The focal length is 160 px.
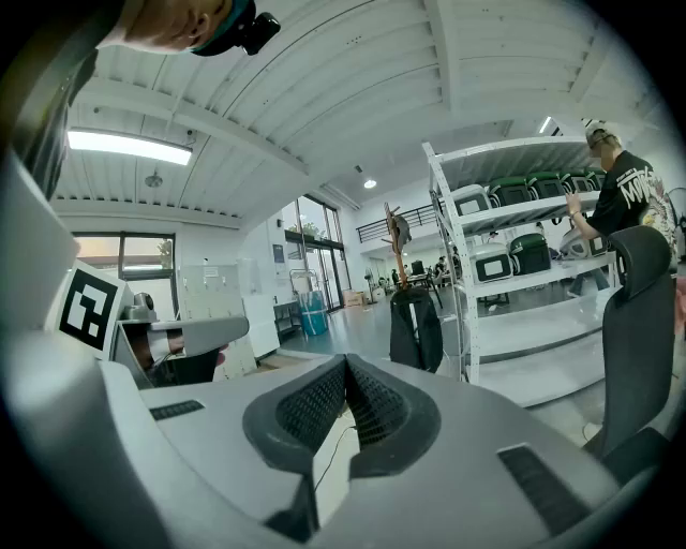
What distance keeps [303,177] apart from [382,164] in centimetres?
402.9

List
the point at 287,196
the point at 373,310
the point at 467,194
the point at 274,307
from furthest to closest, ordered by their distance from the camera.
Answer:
the point at 373,310 > the point at 274,307 > the point at 287,196 > the point at 467,194

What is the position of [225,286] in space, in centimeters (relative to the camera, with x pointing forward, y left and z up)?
(220.2, 185.8, -17.7)

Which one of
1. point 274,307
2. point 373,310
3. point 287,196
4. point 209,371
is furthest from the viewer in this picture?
point 373,310

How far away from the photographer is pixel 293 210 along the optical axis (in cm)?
481.3

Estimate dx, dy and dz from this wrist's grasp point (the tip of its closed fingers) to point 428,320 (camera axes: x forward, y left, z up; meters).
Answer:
(0.750, -0.488, -0.204)

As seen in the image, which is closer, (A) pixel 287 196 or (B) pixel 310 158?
(B) pixel 310 158

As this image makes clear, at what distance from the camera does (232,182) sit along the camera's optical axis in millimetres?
1872

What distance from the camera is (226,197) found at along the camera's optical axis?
215.4 centimetres

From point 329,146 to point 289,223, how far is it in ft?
10.589

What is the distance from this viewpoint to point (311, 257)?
199.42 inches

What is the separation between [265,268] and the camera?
3333 mm

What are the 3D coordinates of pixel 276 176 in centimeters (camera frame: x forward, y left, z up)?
(202.7, 98.9, 143.1)

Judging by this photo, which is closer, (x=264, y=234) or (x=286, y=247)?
(x=264, y=234)

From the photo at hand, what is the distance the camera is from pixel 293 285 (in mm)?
4001

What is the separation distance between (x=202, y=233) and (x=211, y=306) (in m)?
1.372

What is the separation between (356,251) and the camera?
6649mm

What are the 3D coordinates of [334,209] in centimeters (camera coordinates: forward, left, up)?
(660.6, 41.1, 280.6)

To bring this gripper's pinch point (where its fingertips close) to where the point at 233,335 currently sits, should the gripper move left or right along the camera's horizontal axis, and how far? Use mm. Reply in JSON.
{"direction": "left", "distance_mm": 112}

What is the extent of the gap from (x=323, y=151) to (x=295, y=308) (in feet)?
10.620

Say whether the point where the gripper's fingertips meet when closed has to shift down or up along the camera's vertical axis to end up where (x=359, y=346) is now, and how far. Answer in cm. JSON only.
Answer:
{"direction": "down", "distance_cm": 100.7}

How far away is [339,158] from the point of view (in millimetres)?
1789

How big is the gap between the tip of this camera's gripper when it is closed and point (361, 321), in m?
3.823

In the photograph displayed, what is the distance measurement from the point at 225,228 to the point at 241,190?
1.007 m

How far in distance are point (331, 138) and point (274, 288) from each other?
3035 mm

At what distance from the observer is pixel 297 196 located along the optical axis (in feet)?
7.517

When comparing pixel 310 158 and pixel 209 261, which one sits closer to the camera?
pixel 310 158
